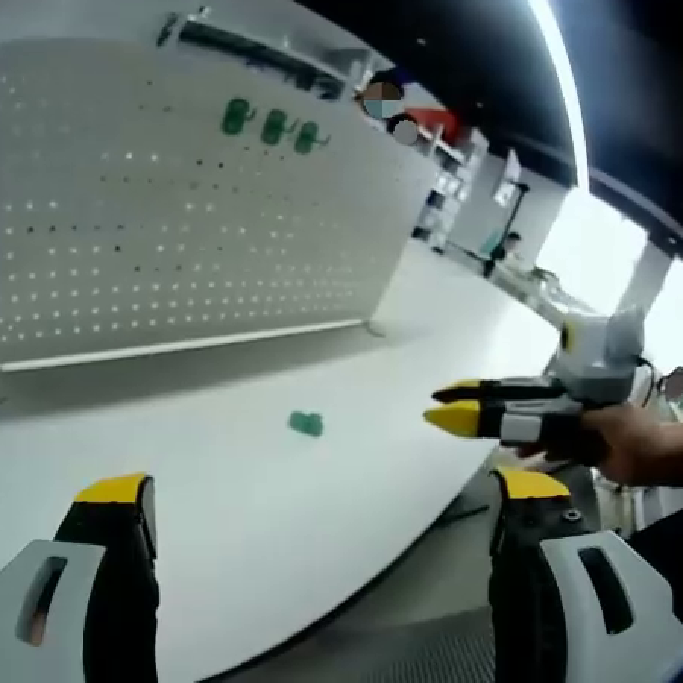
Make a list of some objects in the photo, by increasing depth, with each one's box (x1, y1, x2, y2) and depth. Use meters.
green plastic hook: [222, 97, 257, 135], 0.286 m
green plastic hook: [261, 109, 299, 146], 0.324 m
green plastic hook: [294, 121, 331, 155], 0.359 m

